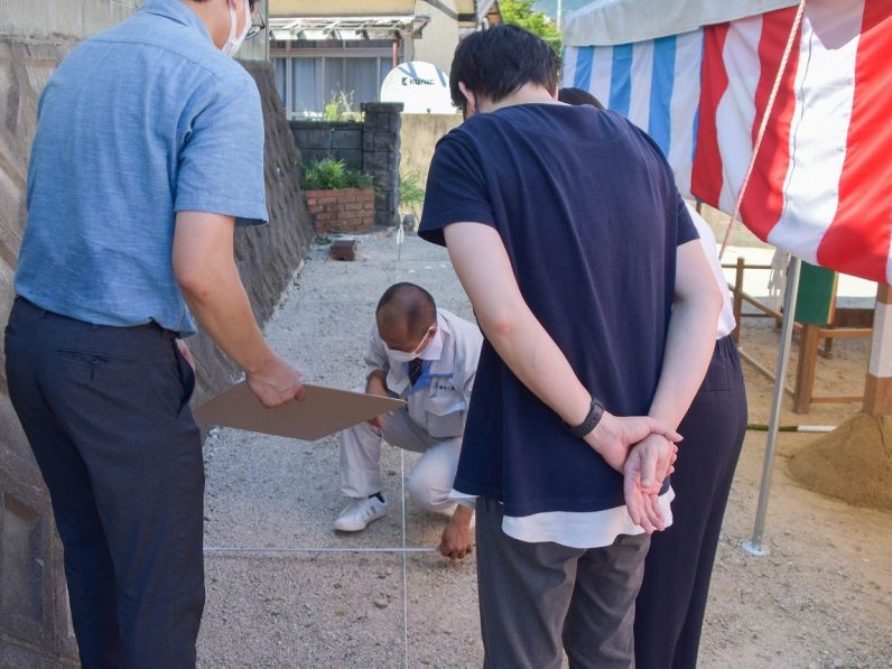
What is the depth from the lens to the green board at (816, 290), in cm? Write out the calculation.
Edges: (820, 266), (812, 325)
True span across the line of sight ≈ 33.5 cm
Apparent span = √((820 − 812)² + (325 − 266)²) = 60 px
Focal length ≈ 940 px
Distance from the camera = focal length × true span ÷ apparent span = 940 × 33.5 ÷ 60 = 524.8 cm
